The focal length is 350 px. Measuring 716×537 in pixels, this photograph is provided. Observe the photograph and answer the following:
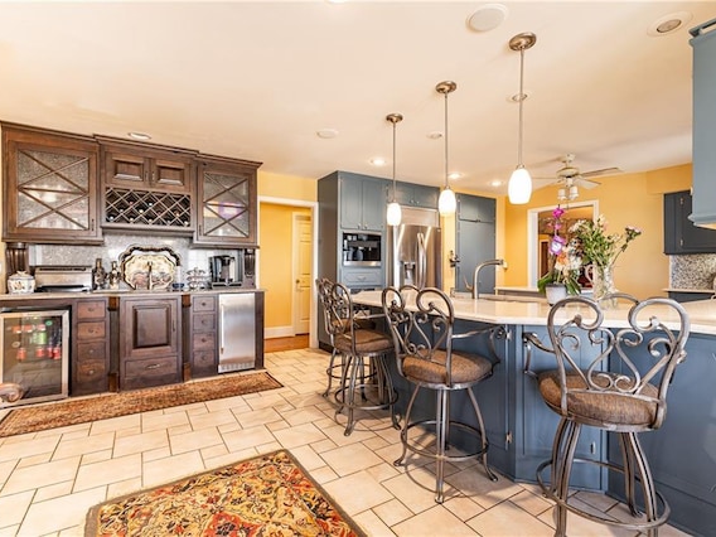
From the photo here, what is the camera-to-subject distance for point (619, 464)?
179cm

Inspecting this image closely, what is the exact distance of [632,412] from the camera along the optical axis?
1297 mm

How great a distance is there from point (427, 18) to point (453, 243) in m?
4.36

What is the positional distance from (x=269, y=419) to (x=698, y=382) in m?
2.69

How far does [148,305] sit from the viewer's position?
3.59 meters

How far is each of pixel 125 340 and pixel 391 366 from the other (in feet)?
8.48

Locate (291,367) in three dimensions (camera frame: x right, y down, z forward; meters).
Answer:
(-0.80, 1.20, 4.34)

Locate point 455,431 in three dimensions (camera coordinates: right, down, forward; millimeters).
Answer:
(657, 1089, 2327)

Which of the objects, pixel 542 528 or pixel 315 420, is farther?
pixel 315 420

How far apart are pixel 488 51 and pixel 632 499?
2.51m

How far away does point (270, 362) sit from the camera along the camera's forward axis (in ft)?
15.1

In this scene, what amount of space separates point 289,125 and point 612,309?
2.88 meters

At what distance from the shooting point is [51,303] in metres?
3.27

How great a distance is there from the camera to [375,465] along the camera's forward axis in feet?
7.03

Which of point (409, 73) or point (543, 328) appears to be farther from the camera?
point (409, 73)

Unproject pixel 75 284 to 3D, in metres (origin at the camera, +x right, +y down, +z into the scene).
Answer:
(-2.82, 0.16, 3.67)

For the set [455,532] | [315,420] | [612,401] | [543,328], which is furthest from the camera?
[315,420]

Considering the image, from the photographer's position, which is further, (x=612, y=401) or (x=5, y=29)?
(x=5, y=29)

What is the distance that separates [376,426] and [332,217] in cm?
293

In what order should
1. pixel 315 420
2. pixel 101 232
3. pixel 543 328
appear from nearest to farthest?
pixel 543 328, pixel 315 420, pixel 101 232

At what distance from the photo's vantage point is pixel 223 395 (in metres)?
3.41

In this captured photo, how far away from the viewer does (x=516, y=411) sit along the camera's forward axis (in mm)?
1928

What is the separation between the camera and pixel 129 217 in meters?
3.83
